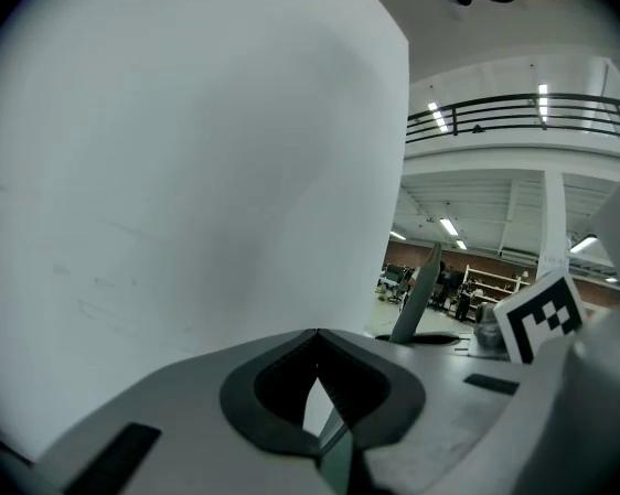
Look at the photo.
<question>Can you tell if the point at (217, 115) is closer to the camera than the point at (346, 133)?
A) Yes
B) No</question>
<answer>A</answer>
<question>What's the z-distance of the point at (310, 99) from the camera?
A) 9.6cm
B) 14.3cm
C) 21.4cm
D) 6.4cm</question>
<answer>C</answer>
<question>Camera distance of the point at (318, 97)?
A) 21.9cm
B) 11.6cm</question>
<answer>A</answer>
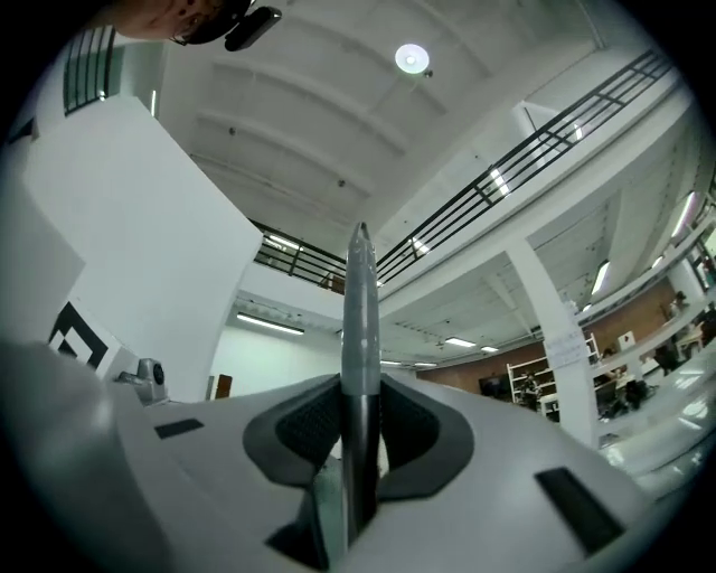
<question>Can you tell if the point at (482, 293) is closer to the camera than the point at (264, 199)?
A) No
B) Yes</question>
<answer>B</answer>
<question>What's the z-distance of the point at (396, 303) from the camera?
A) 239.9cm
B) 453.1cm</question>
<answer>A</answer>
<question>Camera distance of the point at (482, 296)?
A) 245.2cm
B) 89.0cm
C) 147.7cm
D) 53.6cm</question>
<answer>A</answer>
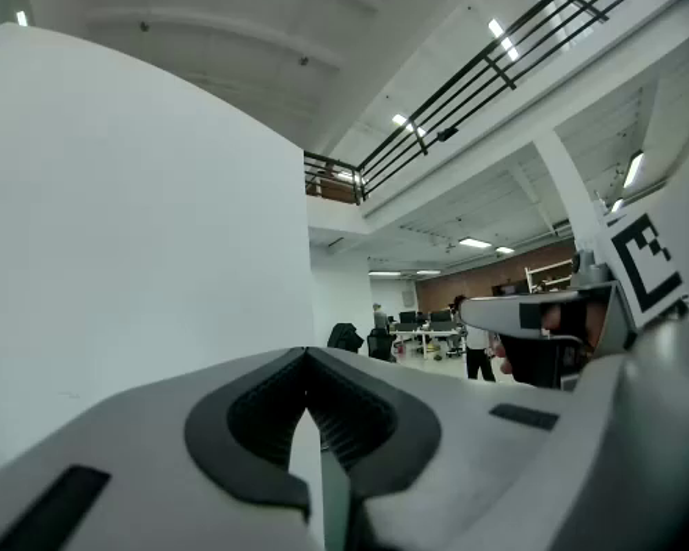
<question>Can you tell if the point at (330, 264) is closer to the camera than the point at (344, 235)?
A) Yes
B) No</question>
<answer>B</answer>
<question>What's the z-distance of the point at (482, 147) from the camera?
A) 168.4cm
B) 116.4cm</question>
<answer>A</answer>
<question>Camera distance of the point at (362, 314)?
A) 215.9cm
B) 655.3cm
C) 452.5cm
D) 312.5cm</question>
<answer>C</answer>
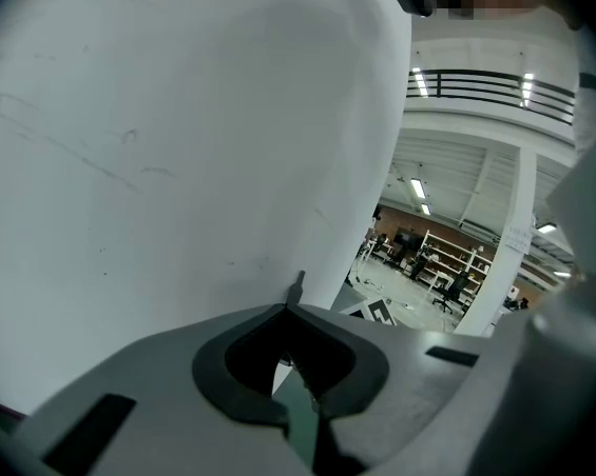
<question>Can you tell if the point at (294, 96) is closer to the camera than the point at (174, 110)?
A) Yes
B) No</question>
<answer>B</answer>
<question>What's the z-distance of the point at (269, 131) from the camera?
A) 24.7cm
B) 6.9cm
C) 13.1cm</question>
<answer>C</answer>
<question>Camera distance of the point at (428, 241)?
A) 559.3cm
B) 300.2cm</question>
<answer>A</answer>
